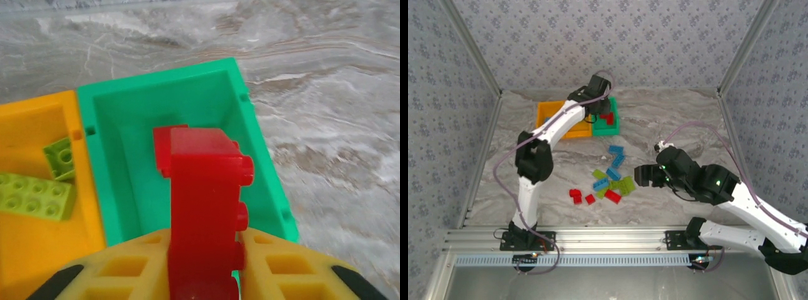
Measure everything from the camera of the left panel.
Distance from the fingertips to the red brick at (206, 206): 0.033 m.
To bring the tool in line with the green bin at (125, 100), nudge it left.
In the wrist camera image, pointing straight at the green bin at (125, 100) requires the gripper to move up.
Only counting the approach direction, the green bin at (125, 100) is forward of the fingertip plane by 0.116 m.
